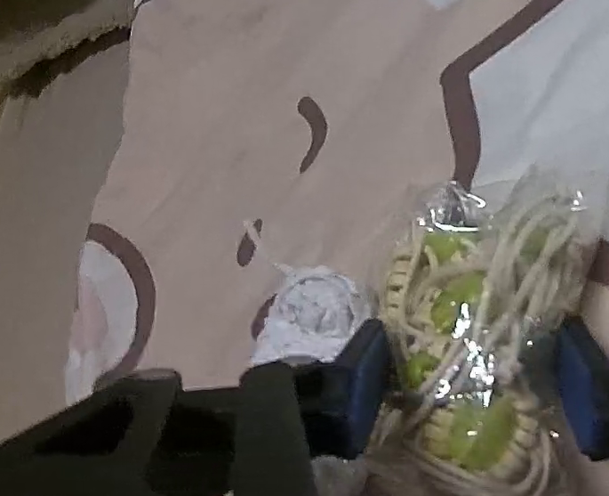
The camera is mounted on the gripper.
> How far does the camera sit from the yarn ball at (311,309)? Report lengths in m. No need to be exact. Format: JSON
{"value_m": 0.21}
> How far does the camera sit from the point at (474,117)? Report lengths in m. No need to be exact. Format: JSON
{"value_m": 0.22}
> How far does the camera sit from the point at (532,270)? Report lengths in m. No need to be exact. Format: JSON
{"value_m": 0.13}
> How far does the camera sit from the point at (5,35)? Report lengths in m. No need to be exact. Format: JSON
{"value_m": 0.66}
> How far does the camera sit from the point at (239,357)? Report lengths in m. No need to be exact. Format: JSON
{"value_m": 0.28}
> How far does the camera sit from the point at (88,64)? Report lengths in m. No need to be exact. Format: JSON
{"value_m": 0.63}
